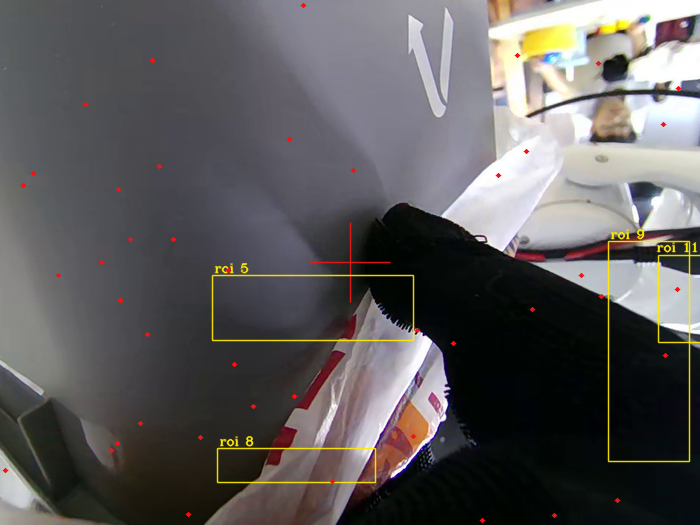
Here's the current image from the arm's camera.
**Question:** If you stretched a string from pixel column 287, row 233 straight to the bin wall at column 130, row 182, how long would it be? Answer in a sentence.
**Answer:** A string stretched from pixel column 287, row 233 to the bin wall at column 130, row 182 would measure 0.03 metres.

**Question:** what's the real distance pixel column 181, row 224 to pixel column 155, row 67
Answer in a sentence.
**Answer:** From pixel column 181, row 224 to pixel column 155, row 67 it is 0.03 metres.

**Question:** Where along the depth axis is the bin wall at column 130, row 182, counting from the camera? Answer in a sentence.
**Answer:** The bin wall at column 130, row 182 lies at roughly 0.06 metres from the camera.

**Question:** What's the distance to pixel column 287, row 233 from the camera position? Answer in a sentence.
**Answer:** The image puts pixel column 287, row 233 at a depth of 0.09 metres.

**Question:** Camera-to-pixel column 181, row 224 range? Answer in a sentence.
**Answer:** From the viewpoint of this photo, pixel column 181, row 224 is 0.07 metres away.

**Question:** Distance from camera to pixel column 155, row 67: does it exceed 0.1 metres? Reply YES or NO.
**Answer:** NO.

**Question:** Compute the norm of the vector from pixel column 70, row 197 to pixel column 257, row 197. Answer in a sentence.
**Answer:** A string stretched from pixel column 70, row 197 to pixel column 257, row 197 would measure 0.03 metres.

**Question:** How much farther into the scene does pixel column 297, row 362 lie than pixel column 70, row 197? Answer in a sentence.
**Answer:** Pixel column 297, row 362 is more remote from the camera than pixel column 70, row 197 by 0.03 metres.

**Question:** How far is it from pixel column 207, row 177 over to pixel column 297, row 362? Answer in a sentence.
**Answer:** The direct distance between pixel column 207, row 177 and pixel column 297, row 362 works out to 0.05 metres.

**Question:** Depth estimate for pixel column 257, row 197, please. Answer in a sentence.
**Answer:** Pixel column 257, row 197 is at a depth of 0.08 metres.

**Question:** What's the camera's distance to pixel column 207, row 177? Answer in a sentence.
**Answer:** The distance from the camera to pixel column 207, row 177 comes out to 0.07 metres.

